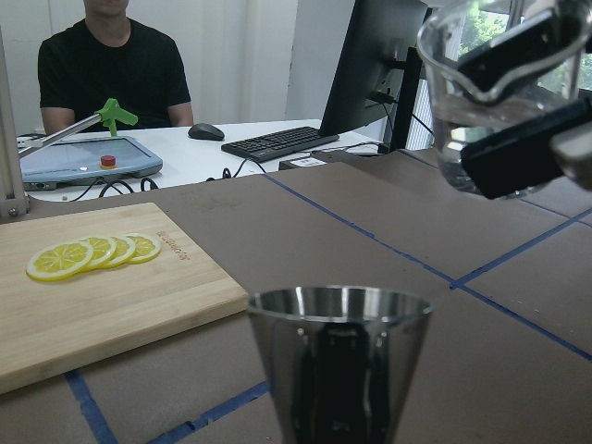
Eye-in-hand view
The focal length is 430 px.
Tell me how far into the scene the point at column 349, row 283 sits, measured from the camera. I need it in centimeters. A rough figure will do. ~48 cm
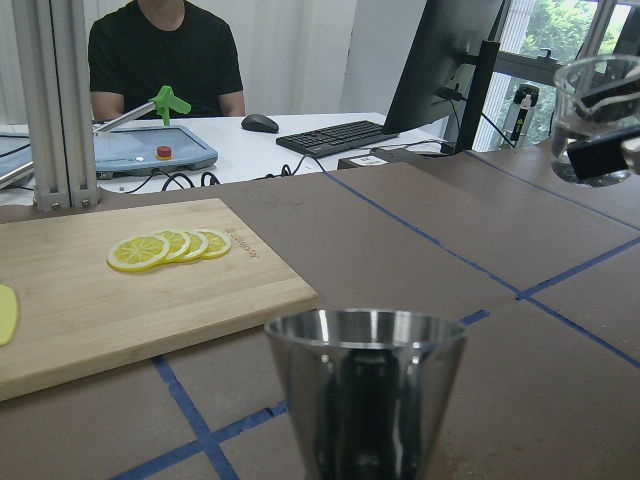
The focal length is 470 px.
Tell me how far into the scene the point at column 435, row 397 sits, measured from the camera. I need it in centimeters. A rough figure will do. ~10 cm
